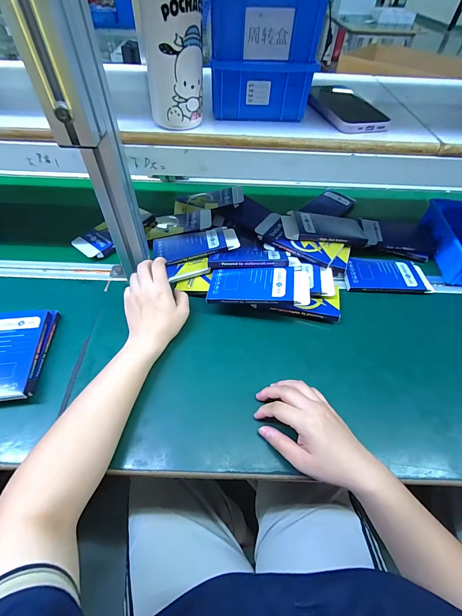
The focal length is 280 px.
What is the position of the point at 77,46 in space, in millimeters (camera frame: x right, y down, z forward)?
(-138, -233, 248)

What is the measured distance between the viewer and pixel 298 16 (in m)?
0.31

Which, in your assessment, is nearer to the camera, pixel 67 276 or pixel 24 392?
pixel 24 392

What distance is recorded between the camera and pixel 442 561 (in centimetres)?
28.5

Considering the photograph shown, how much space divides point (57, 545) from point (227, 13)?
0.55m

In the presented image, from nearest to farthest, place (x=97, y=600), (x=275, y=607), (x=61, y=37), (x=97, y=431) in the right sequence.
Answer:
(x=61, y=37) → (x=275, y=607) → (x=97, y=431) → (x=97, y=600)

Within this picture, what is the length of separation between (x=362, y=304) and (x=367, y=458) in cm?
25.6

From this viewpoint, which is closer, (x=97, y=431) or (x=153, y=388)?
(x=97, y=431)

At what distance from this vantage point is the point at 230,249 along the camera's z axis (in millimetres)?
497

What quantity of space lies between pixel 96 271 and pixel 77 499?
0.37 meters

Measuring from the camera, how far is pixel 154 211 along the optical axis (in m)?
0.75

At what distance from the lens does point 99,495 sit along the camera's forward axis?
2.286 feet

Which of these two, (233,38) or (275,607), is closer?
(275,607)

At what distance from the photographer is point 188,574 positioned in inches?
18.82

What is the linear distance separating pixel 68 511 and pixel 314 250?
1.621 ft

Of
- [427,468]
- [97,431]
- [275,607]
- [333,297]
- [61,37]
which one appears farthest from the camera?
[333,297]

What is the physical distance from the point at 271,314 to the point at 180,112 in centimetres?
31.1

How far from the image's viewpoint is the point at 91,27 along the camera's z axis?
0.884 ft

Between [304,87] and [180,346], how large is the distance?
38.3 centimetres

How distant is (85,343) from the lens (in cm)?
43.4

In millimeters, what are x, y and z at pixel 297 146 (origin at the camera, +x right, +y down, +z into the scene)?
(83, -204, 358)

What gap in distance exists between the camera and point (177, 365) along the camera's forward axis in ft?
1.36

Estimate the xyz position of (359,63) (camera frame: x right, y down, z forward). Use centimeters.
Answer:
(75.1, -143.6, 166.2)
